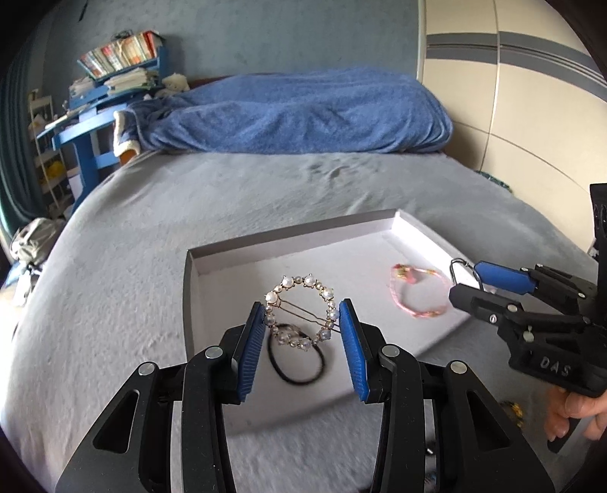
1. What is the true 3D distance from the rumpled blue blanket seen at (x=296, y=110) to the grey bedspread seen at (x=114, y=284) in cm? Answer in a sentence.
Measured point to point, the rumpled blue blanket seen at (x=296, y=110) and the grey bedspread seen at (x=114, y=284) are 79.2 cm apart.
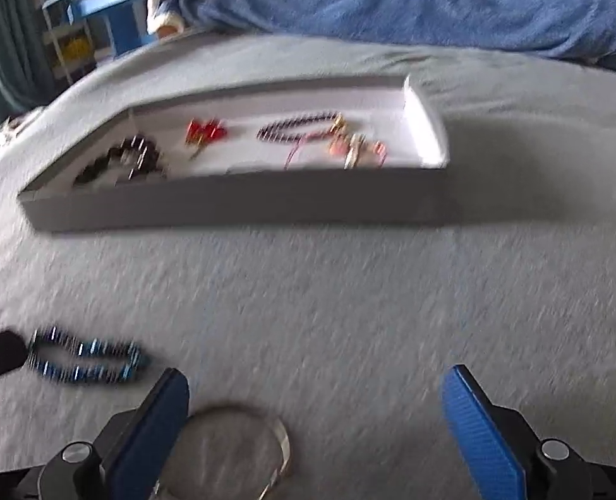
2. What is the true 3D distance from point (x=445, y=312) to point (x=256, y=384) in cm? Answer in a sentence.
Measured point to point, point (x=445, y=312) and point (x=256, y=384) are 8.5 cm apart.
